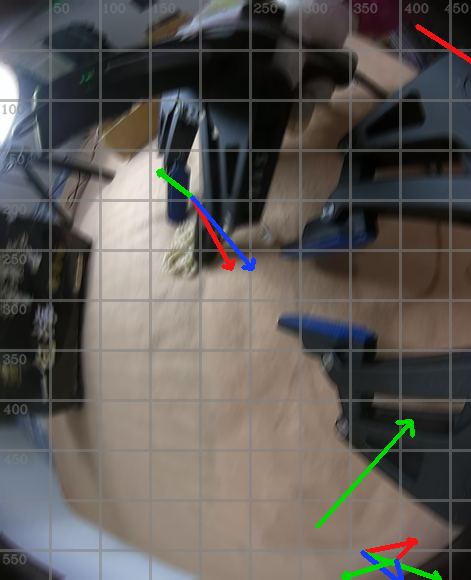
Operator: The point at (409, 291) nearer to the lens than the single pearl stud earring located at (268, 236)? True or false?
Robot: true
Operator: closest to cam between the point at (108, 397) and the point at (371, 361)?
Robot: point at (371, 361)
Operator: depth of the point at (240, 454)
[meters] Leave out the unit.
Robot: 0.120
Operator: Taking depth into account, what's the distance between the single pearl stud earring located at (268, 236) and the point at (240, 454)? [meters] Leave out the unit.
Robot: 0.149
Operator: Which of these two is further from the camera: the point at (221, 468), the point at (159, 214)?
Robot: point at (159, 214)
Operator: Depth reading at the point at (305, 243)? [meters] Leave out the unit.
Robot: 0.094
